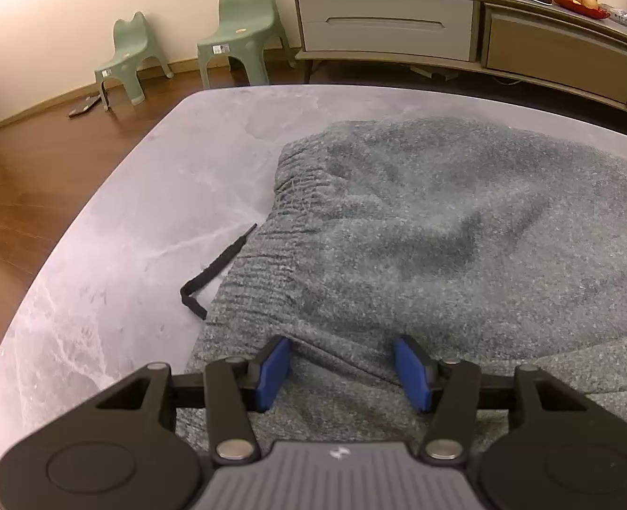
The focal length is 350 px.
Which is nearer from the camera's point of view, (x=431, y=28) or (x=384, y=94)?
(x=384, y=94)

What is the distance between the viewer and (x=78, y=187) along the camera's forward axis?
125.0 cm

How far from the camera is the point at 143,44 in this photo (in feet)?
5.164

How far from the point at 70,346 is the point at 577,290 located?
32.7 cm

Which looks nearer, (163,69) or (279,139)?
(279,139)

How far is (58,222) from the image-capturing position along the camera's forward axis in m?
1.133

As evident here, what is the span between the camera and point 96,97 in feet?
6.139

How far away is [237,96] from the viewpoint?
39.3 centimetres

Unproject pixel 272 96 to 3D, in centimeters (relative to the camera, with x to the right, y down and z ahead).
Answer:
(-4.9, -18.4, 37.5)

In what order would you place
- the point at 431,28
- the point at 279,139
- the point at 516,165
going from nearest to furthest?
1. the point at 516,165
2. the point at 279,139
3. the point at 431,28

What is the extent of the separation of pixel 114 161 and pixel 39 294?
4.252 ft

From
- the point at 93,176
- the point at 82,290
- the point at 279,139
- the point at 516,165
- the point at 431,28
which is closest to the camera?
the point at 516,165

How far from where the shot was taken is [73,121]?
181.7cm

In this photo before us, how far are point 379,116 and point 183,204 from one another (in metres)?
0.197

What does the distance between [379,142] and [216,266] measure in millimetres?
137

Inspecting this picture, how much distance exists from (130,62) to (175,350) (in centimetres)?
197.1

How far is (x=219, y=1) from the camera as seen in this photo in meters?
1.317

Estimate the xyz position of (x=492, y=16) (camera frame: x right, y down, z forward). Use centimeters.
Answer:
(55.0, -77.4, 81.8)

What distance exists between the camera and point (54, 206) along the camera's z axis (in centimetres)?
121.1

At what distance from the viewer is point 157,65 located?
5.759 feet

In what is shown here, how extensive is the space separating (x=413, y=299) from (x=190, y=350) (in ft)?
0.428

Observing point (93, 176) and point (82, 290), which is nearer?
point (82, 290)

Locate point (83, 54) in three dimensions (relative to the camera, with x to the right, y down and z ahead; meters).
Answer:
(-1.678, -1.435, 1.808)
